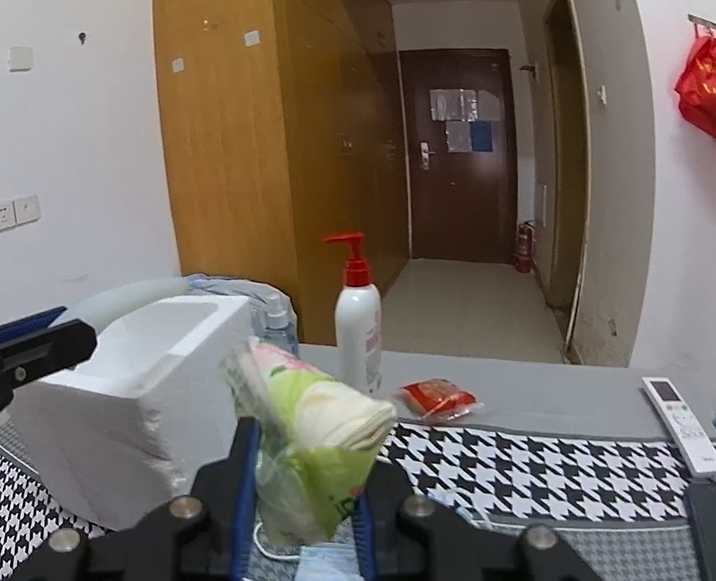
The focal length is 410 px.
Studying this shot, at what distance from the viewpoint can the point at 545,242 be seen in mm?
2953

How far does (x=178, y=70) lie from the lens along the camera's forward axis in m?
1.41

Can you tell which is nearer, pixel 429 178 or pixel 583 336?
pixel 583 336

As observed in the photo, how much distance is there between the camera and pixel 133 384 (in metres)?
0.21

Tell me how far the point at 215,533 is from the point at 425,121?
12.873 ft

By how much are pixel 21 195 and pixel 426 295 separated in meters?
2.65

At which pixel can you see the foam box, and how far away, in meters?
[141,404], 0.202 meters

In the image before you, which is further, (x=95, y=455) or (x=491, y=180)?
(x=491, y=180)

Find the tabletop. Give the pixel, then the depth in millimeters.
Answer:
(533, 404), 446 millimeters

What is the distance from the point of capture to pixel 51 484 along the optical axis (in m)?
0.26

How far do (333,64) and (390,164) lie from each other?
1.36m

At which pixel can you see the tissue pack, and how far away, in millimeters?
(314, 438), 92 millimeters

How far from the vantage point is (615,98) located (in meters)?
1.24

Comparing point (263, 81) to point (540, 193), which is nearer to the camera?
point (263, 81)

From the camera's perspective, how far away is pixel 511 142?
340.9cm

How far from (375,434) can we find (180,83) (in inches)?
69.72

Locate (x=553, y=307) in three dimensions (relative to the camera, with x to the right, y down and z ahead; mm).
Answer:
(1395, 95, 2677)

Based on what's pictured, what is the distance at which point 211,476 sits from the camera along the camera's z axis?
81mm

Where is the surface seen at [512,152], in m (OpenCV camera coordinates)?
(1.442, -1.269, 3.431)

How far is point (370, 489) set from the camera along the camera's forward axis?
0.276ft
